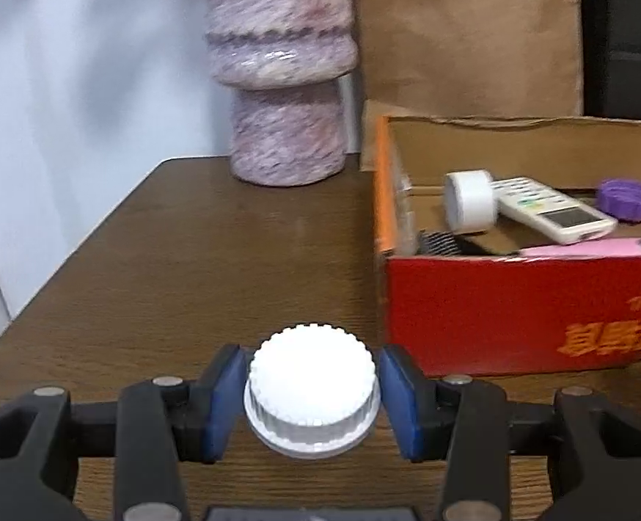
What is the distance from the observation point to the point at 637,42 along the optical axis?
382 mm

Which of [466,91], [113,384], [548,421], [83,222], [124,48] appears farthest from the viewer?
[83,222]

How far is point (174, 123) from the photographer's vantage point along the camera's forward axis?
1.955 feet

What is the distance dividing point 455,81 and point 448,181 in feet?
0.45

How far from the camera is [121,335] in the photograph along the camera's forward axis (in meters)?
0.31

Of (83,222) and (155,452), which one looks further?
(83,222)

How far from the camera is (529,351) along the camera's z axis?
251 mm

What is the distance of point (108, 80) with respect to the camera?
1.896ft

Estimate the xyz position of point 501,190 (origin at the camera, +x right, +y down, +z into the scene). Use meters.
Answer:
(0.136, -0.051, 0.394)

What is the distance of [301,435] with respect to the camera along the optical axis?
13.5 cm

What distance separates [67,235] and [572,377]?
0.66m

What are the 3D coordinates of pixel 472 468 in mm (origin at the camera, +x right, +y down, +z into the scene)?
(22, 30, 74)

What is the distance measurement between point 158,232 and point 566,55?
1.273 feet

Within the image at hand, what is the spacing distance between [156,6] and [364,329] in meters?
0.43

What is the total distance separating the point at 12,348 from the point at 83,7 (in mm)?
424

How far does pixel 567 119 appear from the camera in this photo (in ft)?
1.34

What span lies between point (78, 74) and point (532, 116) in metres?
0.50

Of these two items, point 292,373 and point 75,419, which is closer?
point 75,419

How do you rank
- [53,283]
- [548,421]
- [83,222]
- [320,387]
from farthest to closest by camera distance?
[83,222] → [53,283] → [320,387] → [548,421]

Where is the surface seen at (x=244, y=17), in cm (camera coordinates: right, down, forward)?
(-6.1, -19.2, 40.3)

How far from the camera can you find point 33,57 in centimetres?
57.2

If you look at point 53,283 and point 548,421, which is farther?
point 53,283

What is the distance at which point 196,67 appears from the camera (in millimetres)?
560
